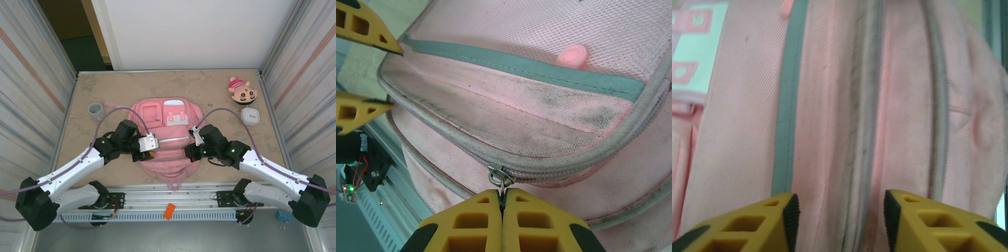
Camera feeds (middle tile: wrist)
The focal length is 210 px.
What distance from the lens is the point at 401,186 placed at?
33.9 centimetres

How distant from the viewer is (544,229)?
2.39 inches

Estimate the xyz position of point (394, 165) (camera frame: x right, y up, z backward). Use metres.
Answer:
(-0.193, -0.071, -0.357)

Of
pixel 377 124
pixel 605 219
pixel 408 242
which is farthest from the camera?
pixel 377 124

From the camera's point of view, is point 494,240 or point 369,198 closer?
point 494,240

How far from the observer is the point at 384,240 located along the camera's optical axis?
335 mm

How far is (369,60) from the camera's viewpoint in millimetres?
464

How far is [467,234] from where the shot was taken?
5.9cm

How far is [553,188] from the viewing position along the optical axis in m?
0.115

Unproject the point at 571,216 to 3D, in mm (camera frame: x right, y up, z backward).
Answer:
(22, -30, -68)

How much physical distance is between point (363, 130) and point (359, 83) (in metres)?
0.132

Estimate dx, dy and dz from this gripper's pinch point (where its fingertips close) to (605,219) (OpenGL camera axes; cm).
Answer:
(5.6, -1.7, -2.1)

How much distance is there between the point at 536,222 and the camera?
0.073 m

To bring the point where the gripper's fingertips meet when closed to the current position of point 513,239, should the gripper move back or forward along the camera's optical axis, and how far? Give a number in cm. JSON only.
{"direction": "back", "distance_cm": 3.8}

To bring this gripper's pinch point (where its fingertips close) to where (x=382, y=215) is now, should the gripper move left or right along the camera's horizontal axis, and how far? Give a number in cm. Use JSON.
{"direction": "left", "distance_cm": 21.3}

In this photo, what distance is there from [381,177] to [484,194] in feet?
1.160

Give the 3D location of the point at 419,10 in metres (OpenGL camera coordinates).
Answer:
(-0.167, 0.224, -0.398)

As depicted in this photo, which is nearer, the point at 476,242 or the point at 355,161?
the point at 476,242

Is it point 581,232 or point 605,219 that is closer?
point 581,232

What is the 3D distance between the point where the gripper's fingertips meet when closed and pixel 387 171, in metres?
0.347

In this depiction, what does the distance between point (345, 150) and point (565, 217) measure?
0.425m

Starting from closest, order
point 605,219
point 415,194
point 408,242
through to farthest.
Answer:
point 408,242 < point 605,219 < point 415,194

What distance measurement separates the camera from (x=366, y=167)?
37.5 cm

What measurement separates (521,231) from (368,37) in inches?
5.90

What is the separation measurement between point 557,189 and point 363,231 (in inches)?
16.29

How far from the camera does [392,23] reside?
0.441 m
